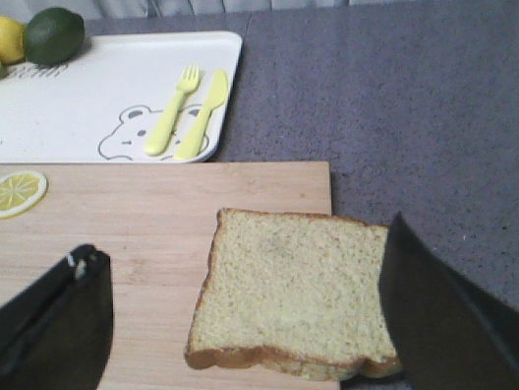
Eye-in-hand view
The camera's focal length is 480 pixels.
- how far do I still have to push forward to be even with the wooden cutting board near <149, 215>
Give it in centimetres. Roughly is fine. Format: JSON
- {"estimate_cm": 26}
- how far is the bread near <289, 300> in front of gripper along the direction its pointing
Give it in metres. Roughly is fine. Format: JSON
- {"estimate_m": 0.16}
